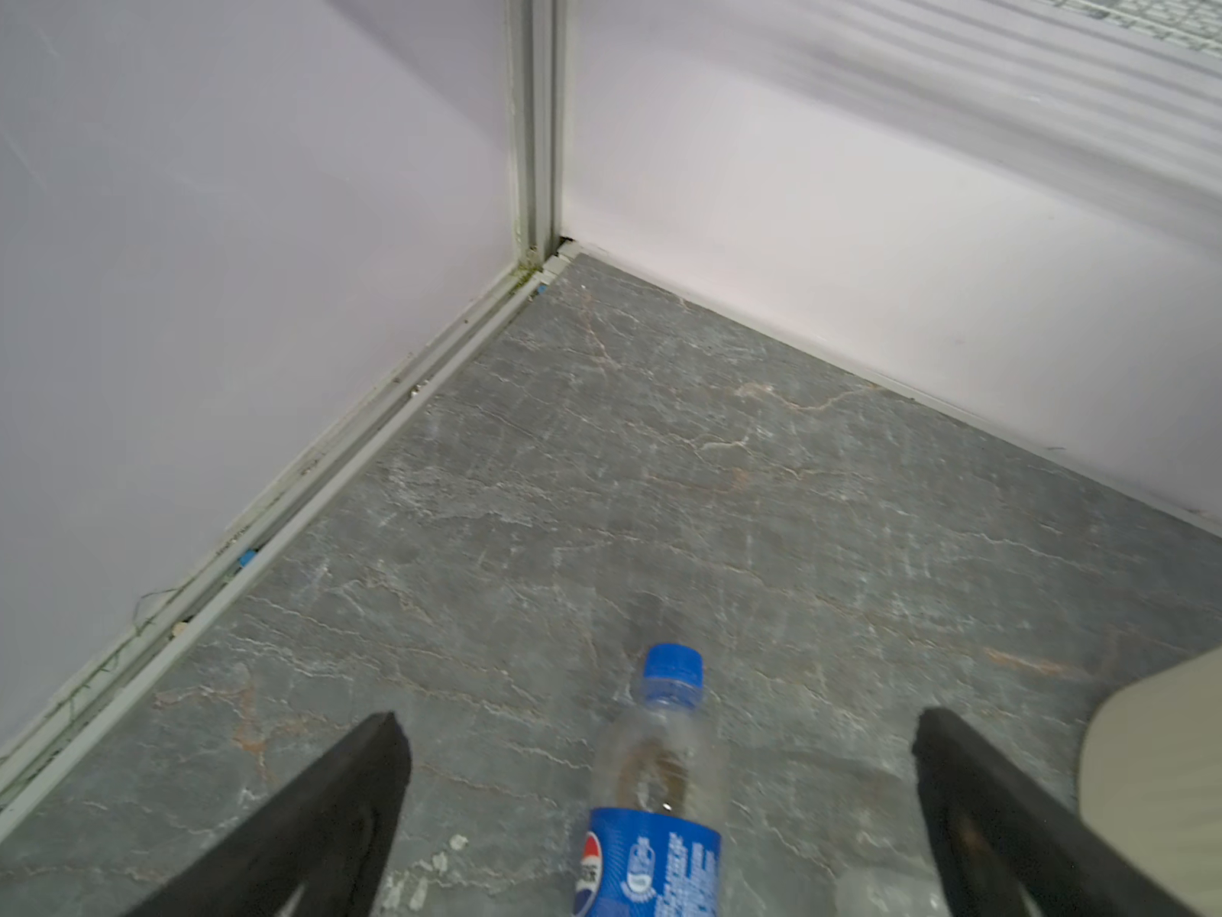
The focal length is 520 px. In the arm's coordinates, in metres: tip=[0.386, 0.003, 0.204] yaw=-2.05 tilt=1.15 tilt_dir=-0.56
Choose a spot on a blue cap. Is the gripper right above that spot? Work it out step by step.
Blue cap: at (672, 660)
Spot straight below the gripper: (569, 838)
Offset right in the picture ~ 0.042 m
Offset up in the picture ~ 0.065 m
Picture right, in the arm's axes = (cos(yaw), sin(yaw)) = (cos(-2.05), sin(-2.05)) = (-0.461, -0.887)
Picture up, in the arm's axes = (-sin(yaw), cos(yaw)) = (0.887, -0.461)
Move = offset right * picture right + offset up * picture up = 0.042 * (-0.461, -0.887) + 0.065 * (0.887, -0.461) = (0.038, -0.067) m
Goal = tip + move = (0.386, 0.003) + (0.038, -0.067) = (0.424, -0.064) m
Length of the move = sqrt(0.038**2 + (-0.067)**2) = 0.077 m
Lined up (within 0.02 m)? 0.077 >= 0.02, so no
